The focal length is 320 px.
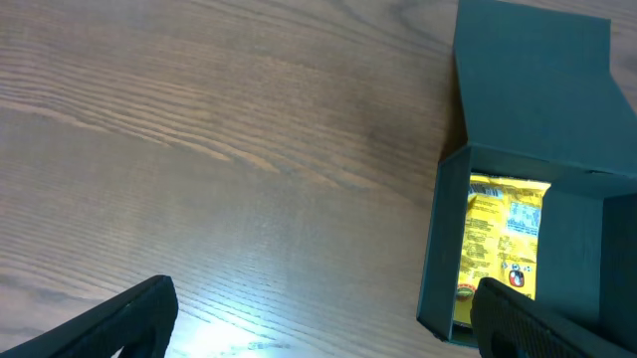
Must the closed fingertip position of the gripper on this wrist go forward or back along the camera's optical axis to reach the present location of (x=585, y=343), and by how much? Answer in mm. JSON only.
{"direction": "back", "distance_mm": 37}

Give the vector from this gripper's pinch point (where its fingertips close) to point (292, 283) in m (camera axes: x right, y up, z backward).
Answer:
(-0.032, -0.084, -0.267)

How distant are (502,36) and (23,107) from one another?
62.3 centimetres

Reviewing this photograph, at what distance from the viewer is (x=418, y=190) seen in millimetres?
382

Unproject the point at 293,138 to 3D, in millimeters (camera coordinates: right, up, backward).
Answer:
(-34, 50, -395)

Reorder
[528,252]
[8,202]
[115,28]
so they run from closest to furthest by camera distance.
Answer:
[528,252] → [8,202] → [115,28]

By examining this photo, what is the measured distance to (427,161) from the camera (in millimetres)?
389

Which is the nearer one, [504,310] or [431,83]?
[504,310]

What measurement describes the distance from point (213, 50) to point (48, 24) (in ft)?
0.748

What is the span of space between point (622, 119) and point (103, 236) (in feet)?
1.970

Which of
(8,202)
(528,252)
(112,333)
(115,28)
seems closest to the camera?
(112,333)

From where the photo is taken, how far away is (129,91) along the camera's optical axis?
0.408 metres

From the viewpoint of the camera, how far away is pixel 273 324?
13.93 inches

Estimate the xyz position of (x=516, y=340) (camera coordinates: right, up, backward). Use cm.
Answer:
(4.6, -3.8, -7.5)

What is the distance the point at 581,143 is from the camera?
323 mm

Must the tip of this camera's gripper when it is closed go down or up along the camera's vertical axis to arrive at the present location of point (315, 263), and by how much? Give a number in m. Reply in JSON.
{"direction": "down", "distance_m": 0.061}

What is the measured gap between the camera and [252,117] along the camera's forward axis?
401mm

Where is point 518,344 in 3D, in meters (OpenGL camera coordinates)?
(0.046, -0.038, -0.074)

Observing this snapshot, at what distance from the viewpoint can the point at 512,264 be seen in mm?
334

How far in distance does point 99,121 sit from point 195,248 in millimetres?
204

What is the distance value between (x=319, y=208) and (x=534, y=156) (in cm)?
22.5

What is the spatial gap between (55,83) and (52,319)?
11.37 inches

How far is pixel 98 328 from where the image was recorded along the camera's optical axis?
65mm

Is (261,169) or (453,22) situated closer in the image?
(261,169)

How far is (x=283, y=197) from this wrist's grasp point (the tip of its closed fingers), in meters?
0.290

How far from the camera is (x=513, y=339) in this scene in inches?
2.98
